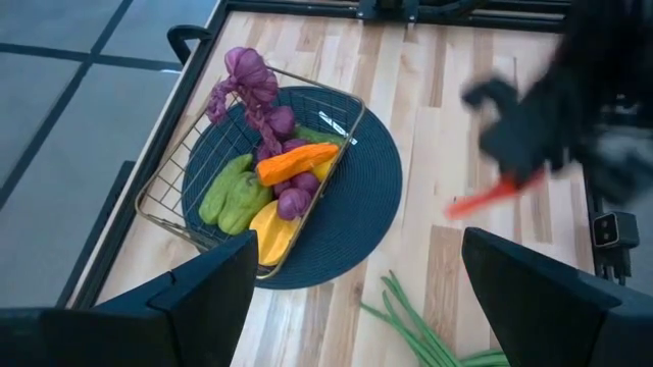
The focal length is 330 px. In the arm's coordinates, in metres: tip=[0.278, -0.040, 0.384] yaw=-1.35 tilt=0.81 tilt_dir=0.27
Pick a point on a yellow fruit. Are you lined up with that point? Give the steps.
Yellow fruit: pixel (275, 229)
Where the gripper would land if lowered vertically: (353, 326)
Gap right in the image ≈ -0.106 m
Gap up in the image ≈ 0.124 m
Image right, in the arm's axes = (cos(yaw), sin(yaw)) = (cos(-1.35), sin(-1.35)) = (0.219, -0.976)
Image up, in the arm's axes = (-sin(yaw), cos(yaw)) = (0.976, 0.219)
Move = gap right * image right + gap up * image up = -0.106 * (0.219, -0.976) + 0.124 * (0.976, 0.219) = (0.098, 0.131) m
Goal = tip + move = (0.278, -0.040) + (0.098, 0.131) = (0.376, 0.091) m
Distance to move = sqrt(0.098^2 + 0.131^2) = 0.164 m
Lined up (within 0.02 m)? 0.164 >= 0.02, so no
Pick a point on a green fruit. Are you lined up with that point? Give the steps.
Green fruit: pixel (214, 200)
Where the gripper would land if lowered vertically: (353, 326)
Gap right in the image ≈ -0.211 m
Gap up in the image ≈ 0.182 m
Image right, in the arm's axes = (cos(yaw), sin(yaw)) = (cos(-1.35), sin(-1.35)) = (0.219, -0.976)
Image up, in the arm's axes = (-sin(yaw), cos(yaw)) = (0.976, 0.219)
Move = gap right * image right + gap up * image up = -0.211 * (0.219, -0.976) + 0.182 * (0.976, 0.219) = (0.131, 0.246) m
Goal = tip + move = (0.278, -0.040) + (0.131, 0.246) = (0.409, 0.206) m
Distance to move = sqrt(0.131^2 + 0.246^2) = 0.279 m
Lined up (within 0.02 m)? 0.279 >= 0.02, so no
